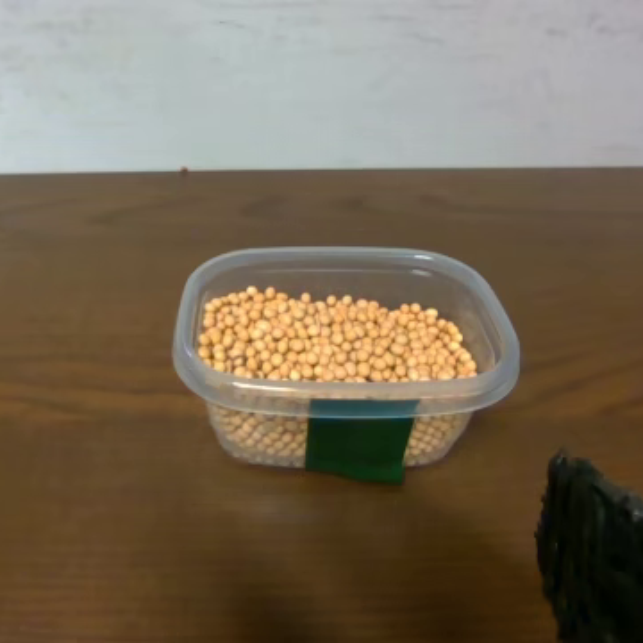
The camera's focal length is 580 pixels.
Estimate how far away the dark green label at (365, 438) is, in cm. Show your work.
Physical size ≈ 4.6 cm
Endpoints: (309, 434), (407, 442)
Apparent size = √((407 - 309)² + (442 - 434)²) = 98 px
Distance = focal length · physical size / apparent size = 580 · 4.6 / 98 = 27.2 cm
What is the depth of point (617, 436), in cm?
30.9
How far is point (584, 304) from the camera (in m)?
0.403
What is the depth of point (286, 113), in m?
0.570
